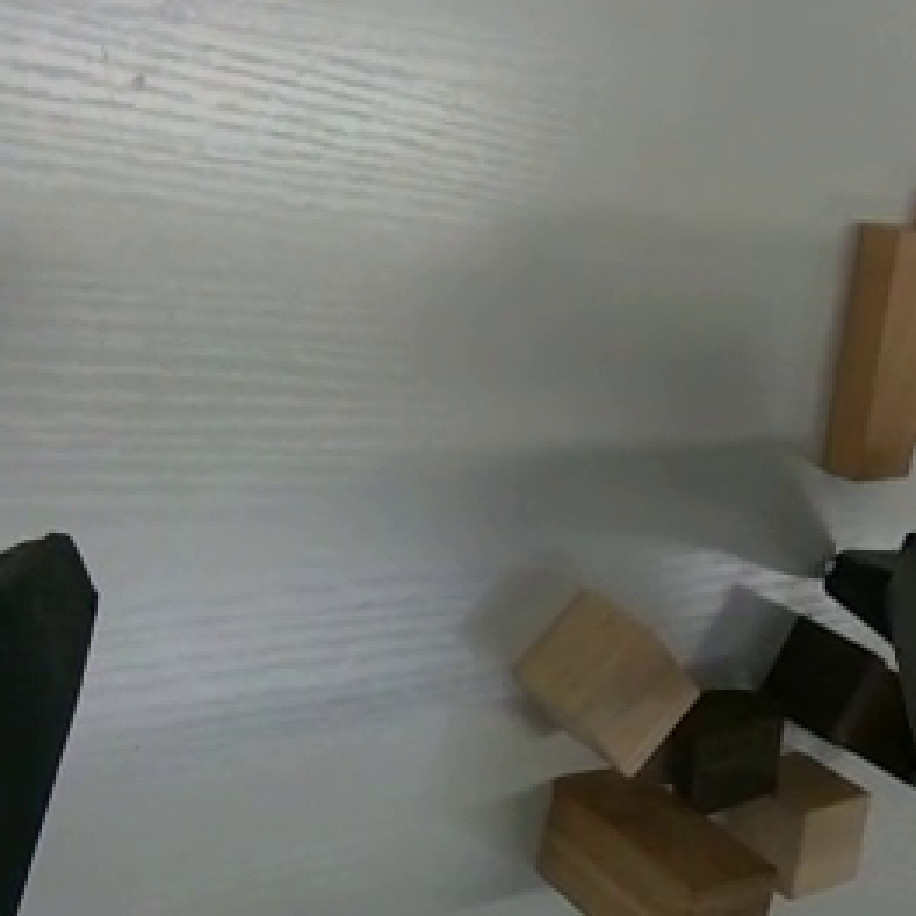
Q: A point further along the ray from the tan cube seen at (x=813, y=827) past the larger tan block seen at (x=604, y=673) lies on which side of the larger tan block seen at (x=604, y=673), left or right?
A: Left
Q: Would the claim 'the larger tan block seen at (x=604, y=673) sits to the left of the tan cube seen at (x=813, y=827) from the camera's view' be a mistake?
A: No
